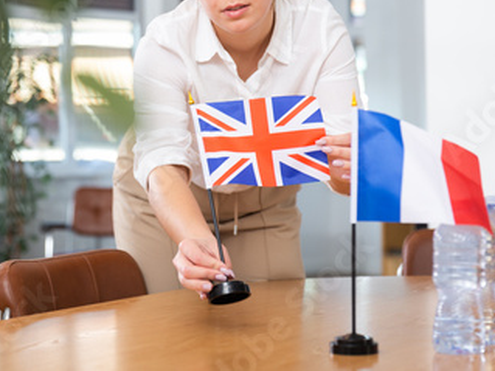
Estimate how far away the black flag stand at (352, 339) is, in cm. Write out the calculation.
Edge pixels: (352, 223), (374, 355)
Actual span ~ 17.3 cm
Span in pixels = sqrt((374 - 352)**2 + (355 - 223)**2) = 134 px
Focal length ~ 910 px
Depth = focal length * actual span / span in pixels = 910 * 17.3 / 134 = 117.5 cm
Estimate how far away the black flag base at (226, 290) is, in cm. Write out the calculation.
Edge pixels: (207, 296), (250, 288)
Actual span ~ 6.9 cm
Span in pixels = sqrt((250 - 207)**2 + (296 - 288)**2) = 44 px
Depth = focal length * actual span / span in pixels = 910 * 6.9 / 44 = 142.7 cm
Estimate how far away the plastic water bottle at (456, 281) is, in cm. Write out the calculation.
Edge pixels: (459, 225), (459, 354)
Actual span ~ 17.2 cm
Span in pixels = 354 - 225 = 129 px
Depth = focal length * actual span / span in pixels = 910 * 17.2 / 129 = 121.3 cm
